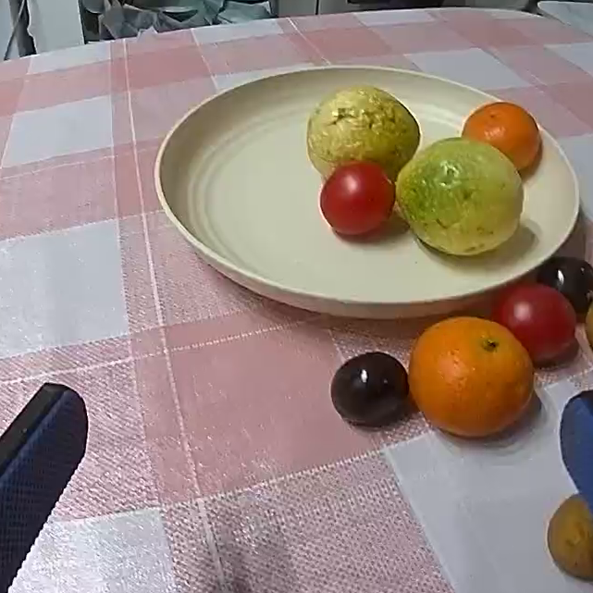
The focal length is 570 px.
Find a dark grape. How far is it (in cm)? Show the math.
Position in the image: (371, 386)
Opposite edges: (331, 389), (408, 389)
Apparent span = 408 - 331 = 77 px
Physical span ≈ 2.5 cm
Distance = focal length · physical span / apparent span = 570 · 2.5 / 77 = 18.5 cm
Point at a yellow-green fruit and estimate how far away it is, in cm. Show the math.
Position in the image: (361, 122)
Opposite edges: (307, 131), (420, 134)
Apparent span = √((420 - 307)² + (134 - 131)²) = 113 px
Physical span ≈ 5.3 cm
Distance = focal length · physical span / apparent span = 570 · 5.3 / 113 = 26.7 cm
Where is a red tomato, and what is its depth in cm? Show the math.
Position in the image: (355, 193)
Opposite edges: (327, 220), (387, 176)
Apparent span = √((387 - 327)² + (220 - 176)²) = 74 px
Physical span ≈ 3.2 cm
Distance = focal length · physical span / apparent span = 570 · 3.2 / 74 = 24.6 cm
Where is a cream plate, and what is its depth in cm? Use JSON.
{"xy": [237, 181], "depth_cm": 28.4}
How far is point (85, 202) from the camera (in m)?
0.282
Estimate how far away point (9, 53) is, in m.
1.203
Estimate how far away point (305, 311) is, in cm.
22.4
